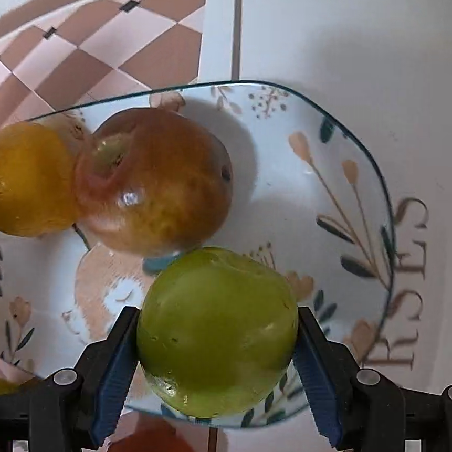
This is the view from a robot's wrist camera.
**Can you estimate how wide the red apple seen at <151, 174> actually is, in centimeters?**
6.2cm

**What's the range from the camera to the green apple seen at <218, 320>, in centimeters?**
9.0cm

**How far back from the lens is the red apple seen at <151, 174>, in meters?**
0.106m

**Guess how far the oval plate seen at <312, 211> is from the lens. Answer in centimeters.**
14.0cm

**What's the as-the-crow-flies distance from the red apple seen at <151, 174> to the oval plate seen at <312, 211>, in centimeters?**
7.3cm

